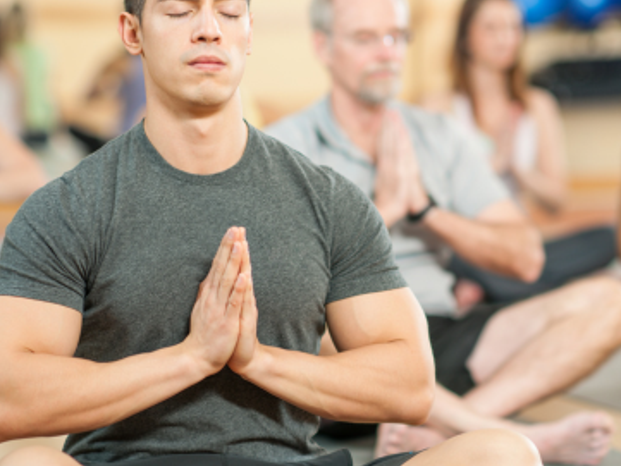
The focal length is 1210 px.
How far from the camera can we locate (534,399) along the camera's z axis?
256 cm

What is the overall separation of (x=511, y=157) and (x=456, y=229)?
1663 millimetres

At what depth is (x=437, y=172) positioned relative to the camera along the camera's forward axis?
2.72 metres

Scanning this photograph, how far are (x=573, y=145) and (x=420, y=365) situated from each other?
6.29 m

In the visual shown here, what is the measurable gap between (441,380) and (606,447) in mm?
433

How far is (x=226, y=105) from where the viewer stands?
1.67 metres

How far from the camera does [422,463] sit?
1563mm

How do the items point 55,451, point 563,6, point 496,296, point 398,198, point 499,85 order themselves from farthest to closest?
1. point 563,6
2. point 499,85
3. point 496,296
4. point 398,198
5. point 55,451

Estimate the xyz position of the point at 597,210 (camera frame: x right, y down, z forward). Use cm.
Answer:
(161, -13, 674)

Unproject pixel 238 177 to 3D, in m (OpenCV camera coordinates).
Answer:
(-0.10, -0.08, 1.67)

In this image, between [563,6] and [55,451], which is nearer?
[55,451]

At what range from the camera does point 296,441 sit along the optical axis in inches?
66.9

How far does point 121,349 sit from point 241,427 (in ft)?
0.64

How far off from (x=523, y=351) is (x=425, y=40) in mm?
5247

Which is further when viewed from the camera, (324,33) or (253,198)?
(324,33)

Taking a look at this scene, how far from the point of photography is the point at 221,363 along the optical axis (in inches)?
60.8

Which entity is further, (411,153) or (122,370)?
(411,153)

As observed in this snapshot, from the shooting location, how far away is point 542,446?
238 cm

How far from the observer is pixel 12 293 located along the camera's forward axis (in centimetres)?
154

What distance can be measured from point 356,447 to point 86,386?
119 cm

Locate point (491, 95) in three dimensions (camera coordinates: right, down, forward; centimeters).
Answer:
(64, -49, 426)

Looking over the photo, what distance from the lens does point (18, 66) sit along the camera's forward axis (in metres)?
6.30

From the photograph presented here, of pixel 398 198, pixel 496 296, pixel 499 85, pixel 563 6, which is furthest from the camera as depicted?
pixel 563 6
